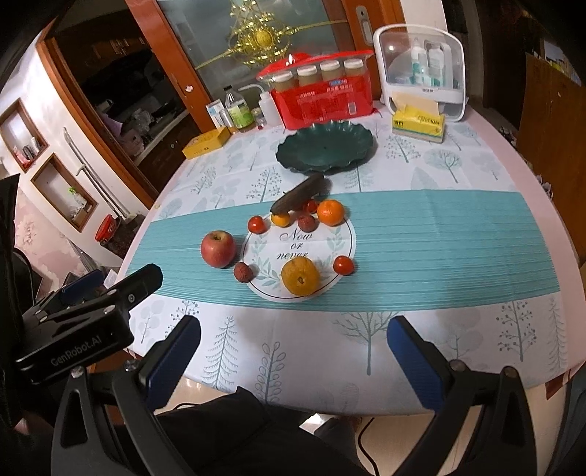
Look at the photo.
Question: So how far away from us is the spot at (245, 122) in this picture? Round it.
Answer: 28 inches

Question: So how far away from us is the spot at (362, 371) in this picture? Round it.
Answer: 9 inches

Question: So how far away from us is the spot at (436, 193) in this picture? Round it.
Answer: 14 inches

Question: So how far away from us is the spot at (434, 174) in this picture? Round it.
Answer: 15 inches

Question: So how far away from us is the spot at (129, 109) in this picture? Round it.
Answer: 56 inches

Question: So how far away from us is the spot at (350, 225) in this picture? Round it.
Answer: 14 inches

